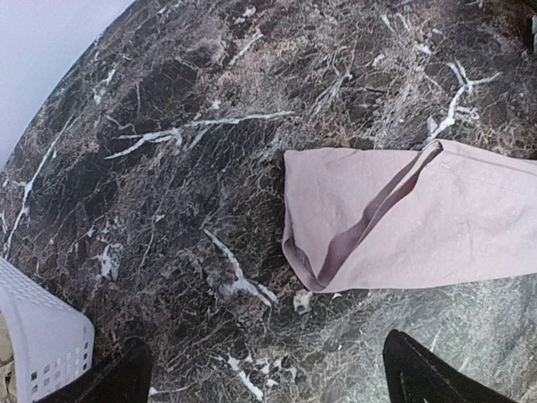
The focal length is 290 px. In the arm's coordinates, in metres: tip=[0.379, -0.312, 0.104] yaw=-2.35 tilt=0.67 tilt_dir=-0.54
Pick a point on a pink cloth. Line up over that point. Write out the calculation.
Pink cloth: pixel (442, 214)
Spot straight below the gripper: (293, 315)
Offset right in the image ~ 0.105 m
Offset up in the image ~ 0.060 m
Image right, in the arm's axes = (cos(yaw), sin(yaw)) = (cos(-2.35), sin(-2.35)) = (-0.703, -0.711)
Image up, in the arm's axes = (-sin(yaw), cos(yaw)) = (0.711, -0.703)
Move = offset right * image right + offset up * image up = 0.105 * (-0.703, -0.711) + 0.060 * (0.711, -0.703) = (-0.031, -0.117) m
New position = tip + move = (0.379, -0.312) + (-0.031, -0.117) = (0.348, -0.429) m
Distance to move = sqrt((-0.031)**2 + (-0.117)**2) = 0.121 m
Lined up already (within 0.02 m)? 0.121 >= 0.02, so no
